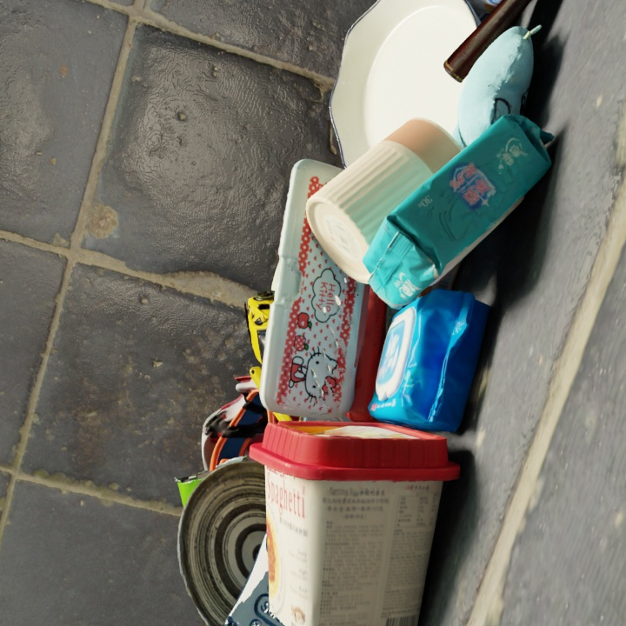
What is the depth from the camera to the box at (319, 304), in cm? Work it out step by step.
Edge pixels: (339, 169), (300, 418)
Real span across the line of sight: about 20.7 cm
Span in pixels = sqrt((339 - 300)^2 + (418 - 169)^2) = 252 px
Focal length: about 800 px
Depth = focal length * real span / span in pixels = 800 * 20.7 / 252 = 65.7 cm
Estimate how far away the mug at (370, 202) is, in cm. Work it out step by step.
Edge pixels: (432, 121), (333, 262)
Real span across the line of sight: about 13.0 cm
Span in pixels = sqrt((432 - 333)^2 + (262 - 121)^2) = 172 px
Depth = focal length * real span / span in pixels = 800 * 13.0 / 172 = 60.5 cm
